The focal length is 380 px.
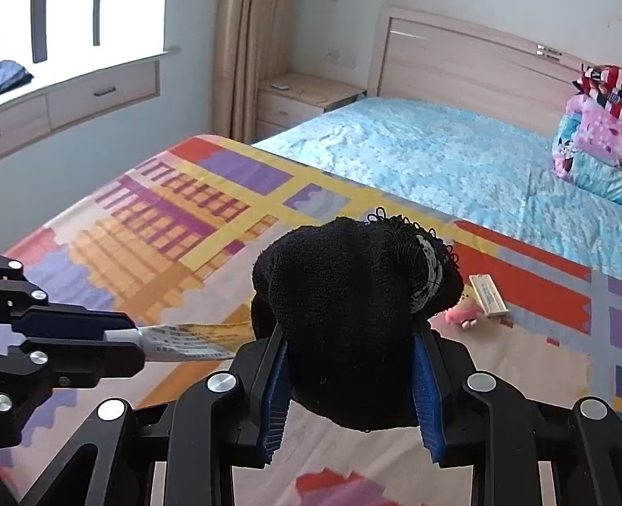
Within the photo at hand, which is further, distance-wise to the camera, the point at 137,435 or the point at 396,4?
the point at 396,4

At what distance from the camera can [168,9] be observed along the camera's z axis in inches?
52.79

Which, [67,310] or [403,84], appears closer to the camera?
[67,310]

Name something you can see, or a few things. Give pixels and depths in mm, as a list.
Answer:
- balled black sock [354, 314]: 100 mm

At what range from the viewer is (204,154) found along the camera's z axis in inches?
20.87

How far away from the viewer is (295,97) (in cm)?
180.5

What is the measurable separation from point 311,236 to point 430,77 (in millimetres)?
1945

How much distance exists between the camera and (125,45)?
1581 millimetres

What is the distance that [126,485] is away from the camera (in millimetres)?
59

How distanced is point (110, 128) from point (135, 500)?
5.563 ft

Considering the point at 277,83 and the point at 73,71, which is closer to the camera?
the point at 73,71

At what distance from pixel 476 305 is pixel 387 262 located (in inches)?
9.57

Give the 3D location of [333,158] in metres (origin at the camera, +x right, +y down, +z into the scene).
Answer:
(0.069, -0.297, 1.148)

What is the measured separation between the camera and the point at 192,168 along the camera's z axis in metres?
0.496

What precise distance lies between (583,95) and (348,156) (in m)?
1.002

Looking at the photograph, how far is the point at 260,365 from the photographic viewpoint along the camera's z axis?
9.1 cm

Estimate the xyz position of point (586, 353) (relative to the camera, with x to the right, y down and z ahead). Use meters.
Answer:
(0.258, 0.103, 0.278)

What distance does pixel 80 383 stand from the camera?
0.124m
